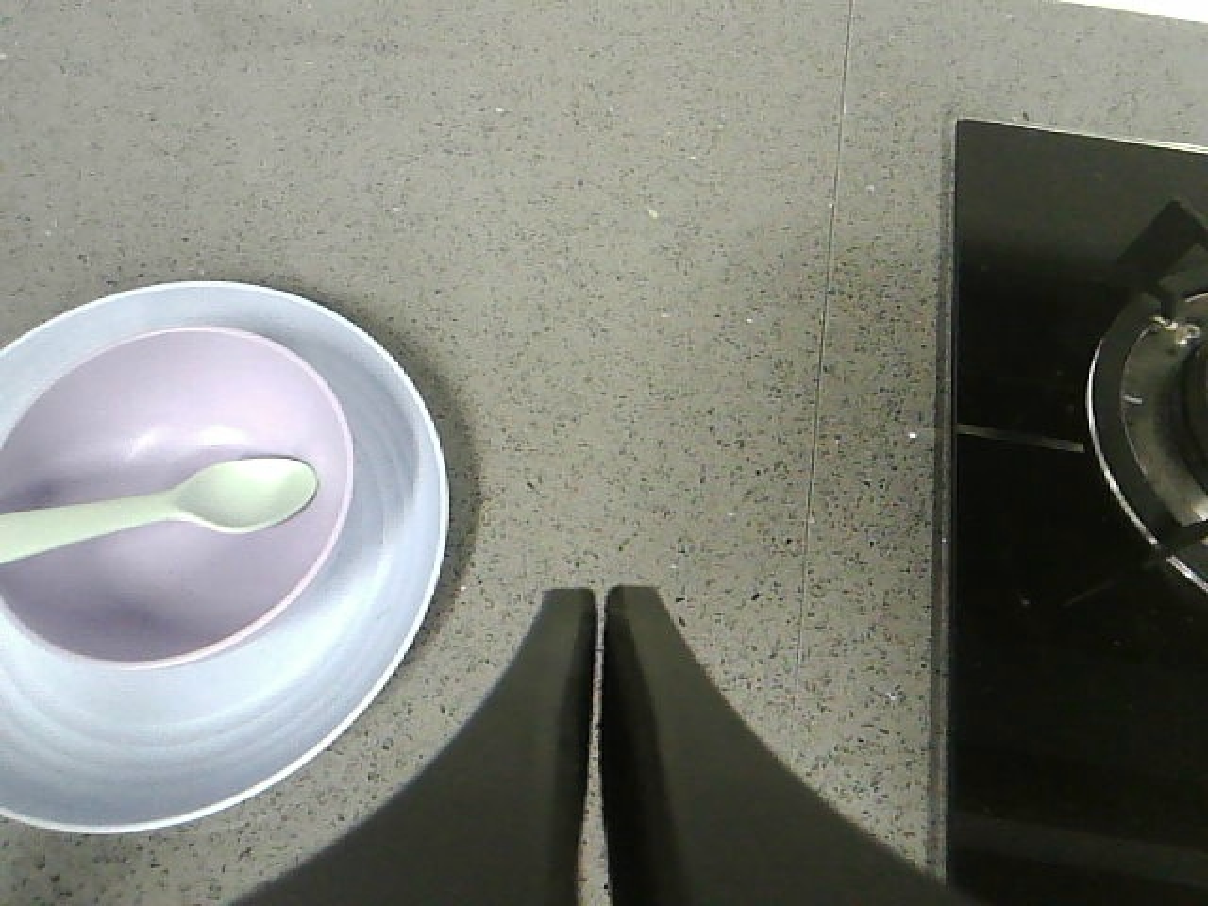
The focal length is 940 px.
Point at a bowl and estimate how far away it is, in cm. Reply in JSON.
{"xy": [165, 404], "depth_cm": 39.7}
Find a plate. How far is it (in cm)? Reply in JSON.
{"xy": [110, 750], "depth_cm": 34.4}
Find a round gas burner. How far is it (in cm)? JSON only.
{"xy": [1146, 391], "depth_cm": 42.5}
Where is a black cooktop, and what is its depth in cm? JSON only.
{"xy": [1076, 689], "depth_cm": 37.2}
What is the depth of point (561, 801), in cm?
7.2
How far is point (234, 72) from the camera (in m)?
0.510
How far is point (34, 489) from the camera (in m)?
0.361
